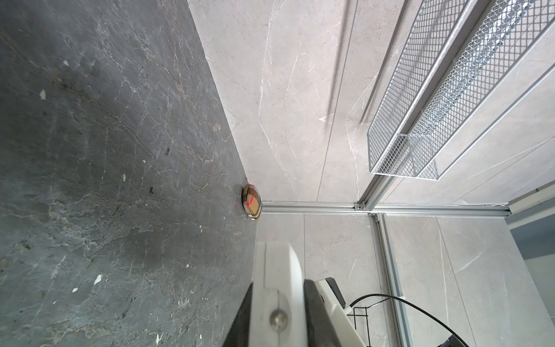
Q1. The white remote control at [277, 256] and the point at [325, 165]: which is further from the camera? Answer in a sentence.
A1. Looking at the white remote control at [277, 256] and the point at [325, 165], the one further back is the point at [325, 165].

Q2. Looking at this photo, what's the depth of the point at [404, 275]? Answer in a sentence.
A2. In camera coordinates, the point at [404, 275] has a depth of 75.4 centimeters.

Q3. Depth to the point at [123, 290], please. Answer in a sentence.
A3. From the lens, the point at [123, 290] is about 18.4 centimeters away.

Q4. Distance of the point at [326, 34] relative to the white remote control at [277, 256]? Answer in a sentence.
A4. The distance separating the white remote control at [277, 256] and the point at [326, 34] is roughly 35.2 centimeters.

